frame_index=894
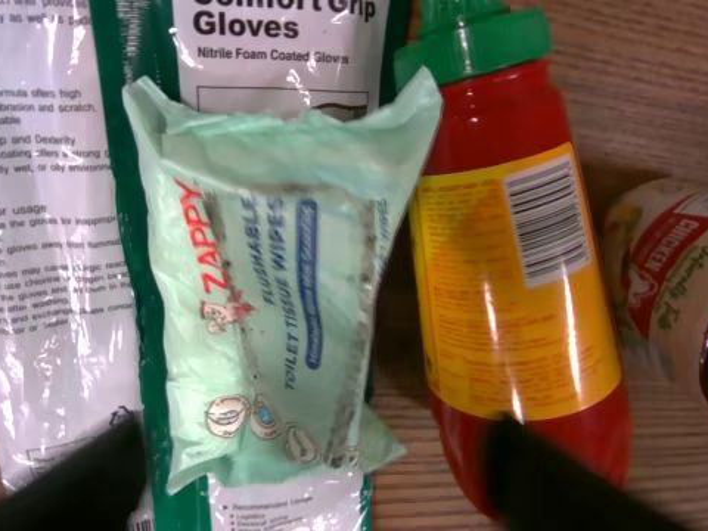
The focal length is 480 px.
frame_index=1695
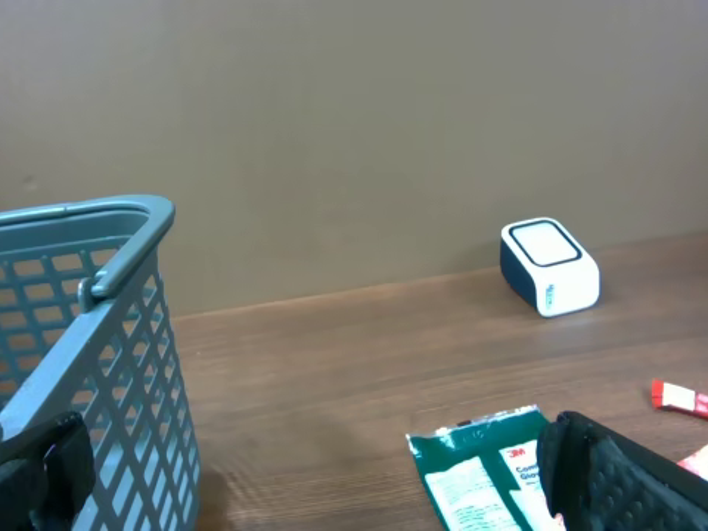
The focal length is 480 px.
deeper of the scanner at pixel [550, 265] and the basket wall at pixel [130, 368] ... the scanner
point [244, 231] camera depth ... 701 mm
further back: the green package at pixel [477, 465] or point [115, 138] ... point [115, 138]
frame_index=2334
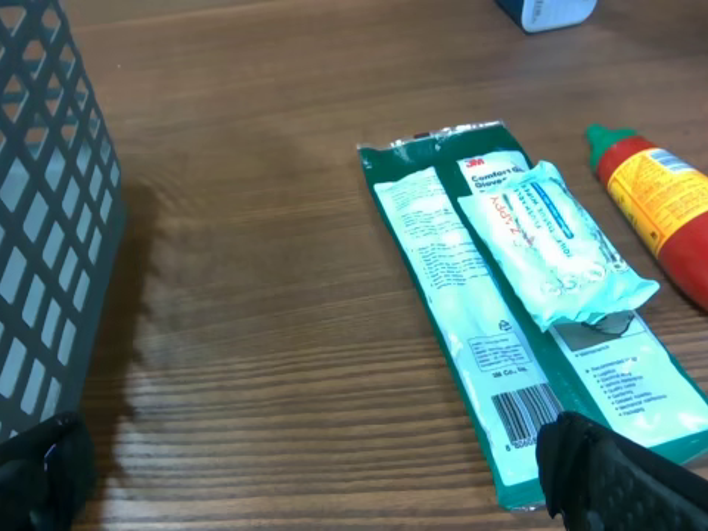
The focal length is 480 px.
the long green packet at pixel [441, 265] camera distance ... 341 mm
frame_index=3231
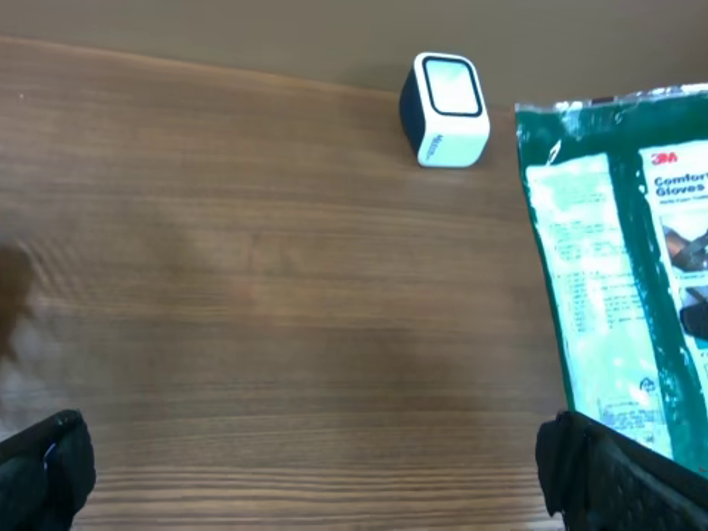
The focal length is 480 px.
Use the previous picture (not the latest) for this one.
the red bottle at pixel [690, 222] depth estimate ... 314 mm
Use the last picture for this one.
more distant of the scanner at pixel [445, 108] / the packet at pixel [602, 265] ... the scanner
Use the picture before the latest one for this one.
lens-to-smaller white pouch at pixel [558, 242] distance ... 318 mm
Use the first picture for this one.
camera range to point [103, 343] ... 143 mm
